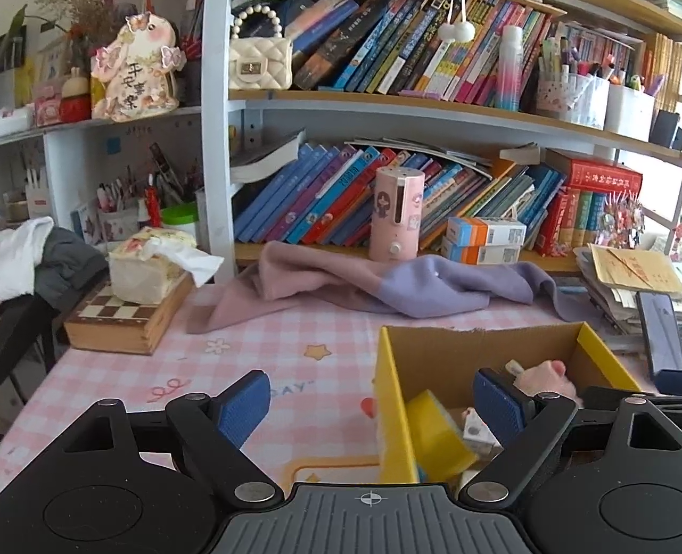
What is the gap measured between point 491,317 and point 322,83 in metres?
0.499

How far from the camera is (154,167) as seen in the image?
2.834ft

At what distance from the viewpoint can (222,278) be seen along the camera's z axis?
2.290 feet

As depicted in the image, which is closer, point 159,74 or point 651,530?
point 651,530

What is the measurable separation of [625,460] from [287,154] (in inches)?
26.00

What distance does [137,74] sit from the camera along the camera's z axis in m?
0.532

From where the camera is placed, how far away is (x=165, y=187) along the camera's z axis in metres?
0.803

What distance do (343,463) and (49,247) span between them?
631 millimetres

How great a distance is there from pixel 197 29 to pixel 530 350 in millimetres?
681

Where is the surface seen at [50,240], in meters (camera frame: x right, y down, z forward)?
(-0.547, -0.069, 0.597)

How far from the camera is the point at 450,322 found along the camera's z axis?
1.997 feet

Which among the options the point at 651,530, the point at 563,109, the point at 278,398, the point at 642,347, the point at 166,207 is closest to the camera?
the point at 651,530

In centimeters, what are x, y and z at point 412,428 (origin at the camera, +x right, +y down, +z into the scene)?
(6.1, 13.2, 32.6)

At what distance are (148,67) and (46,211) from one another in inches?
17.87

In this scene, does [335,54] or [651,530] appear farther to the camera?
[335,54]

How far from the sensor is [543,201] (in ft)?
2.381

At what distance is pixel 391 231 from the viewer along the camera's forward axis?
66.1 centimetres

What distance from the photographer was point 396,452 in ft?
0.920

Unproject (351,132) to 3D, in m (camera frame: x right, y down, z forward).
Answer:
(0.018, -0.312, 0.820)

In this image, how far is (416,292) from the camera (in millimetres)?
597

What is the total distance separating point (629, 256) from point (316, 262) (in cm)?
58.1

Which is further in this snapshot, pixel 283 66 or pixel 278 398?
pixel 283 66

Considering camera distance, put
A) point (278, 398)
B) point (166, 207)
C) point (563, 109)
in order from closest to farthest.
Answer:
point (278, 398)
point (563, 109)
point (166, 207)
